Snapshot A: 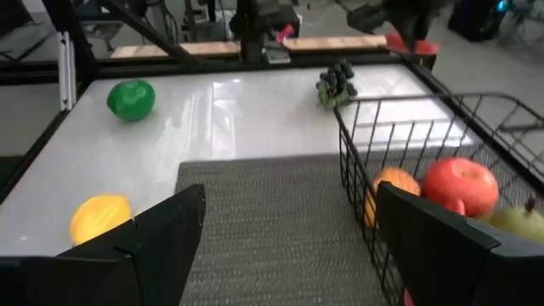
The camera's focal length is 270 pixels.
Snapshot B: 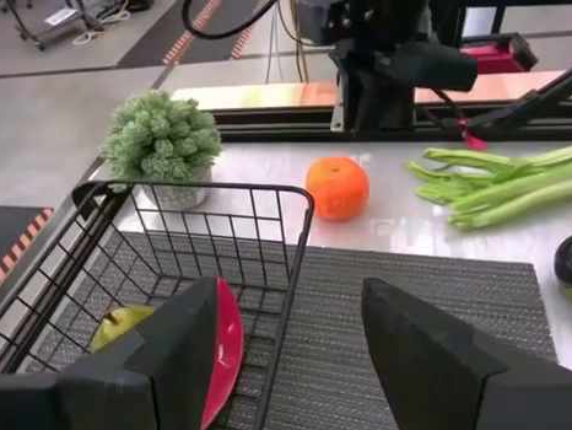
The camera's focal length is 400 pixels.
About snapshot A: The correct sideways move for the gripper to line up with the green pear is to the right.
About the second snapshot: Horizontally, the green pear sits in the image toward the left.
